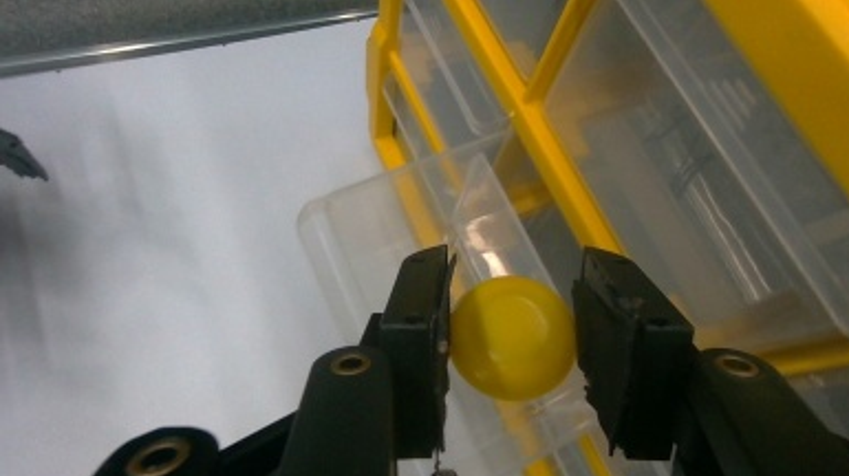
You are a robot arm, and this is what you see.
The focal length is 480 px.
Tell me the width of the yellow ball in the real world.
roughly 2.2 cm

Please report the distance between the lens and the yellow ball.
roughly 8.6 cm

